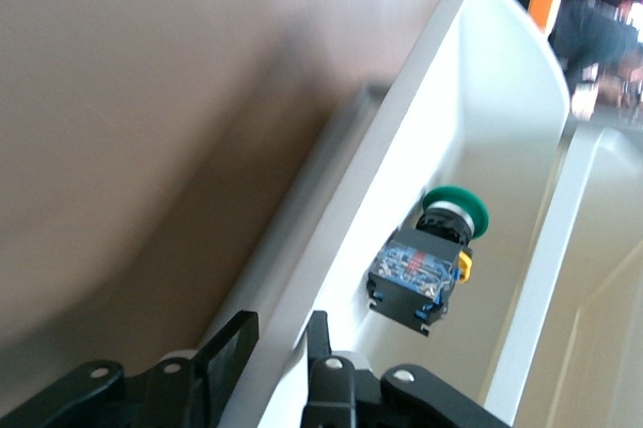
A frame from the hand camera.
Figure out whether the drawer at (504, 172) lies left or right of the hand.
right
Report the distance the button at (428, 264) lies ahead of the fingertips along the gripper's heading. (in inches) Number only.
1.6
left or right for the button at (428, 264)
right
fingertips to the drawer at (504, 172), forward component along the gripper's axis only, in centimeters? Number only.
9.6
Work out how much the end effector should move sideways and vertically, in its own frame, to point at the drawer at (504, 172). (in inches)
5.3 right, 2.2 up
